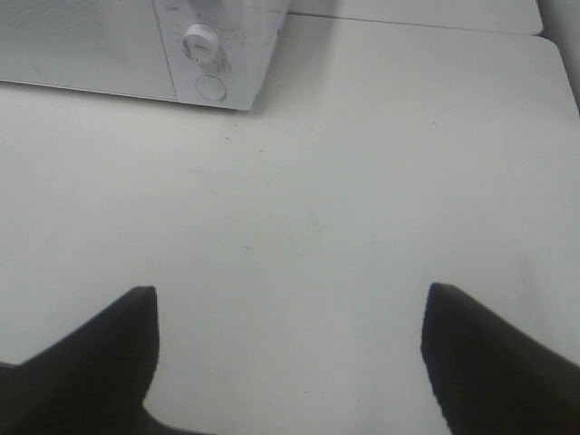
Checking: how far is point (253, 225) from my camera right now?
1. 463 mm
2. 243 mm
1. 463 mm

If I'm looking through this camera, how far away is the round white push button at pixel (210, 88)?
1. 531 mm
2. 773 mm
1. 531 mm

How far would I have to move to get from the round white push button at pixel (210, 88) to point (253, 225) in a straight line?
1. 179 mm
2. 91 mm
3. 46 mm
1. 179 mm

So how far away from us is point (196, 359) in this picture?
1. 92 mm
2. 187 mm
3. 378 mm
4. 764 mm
3. 378 mm

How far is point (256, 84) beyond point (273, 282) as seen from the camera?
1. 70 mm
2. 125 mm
2. 125 mm

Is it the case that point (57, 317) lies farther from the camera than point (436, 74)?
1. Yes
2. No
2. No

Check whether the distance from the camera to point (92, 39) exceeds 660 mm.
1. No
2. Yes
1. No

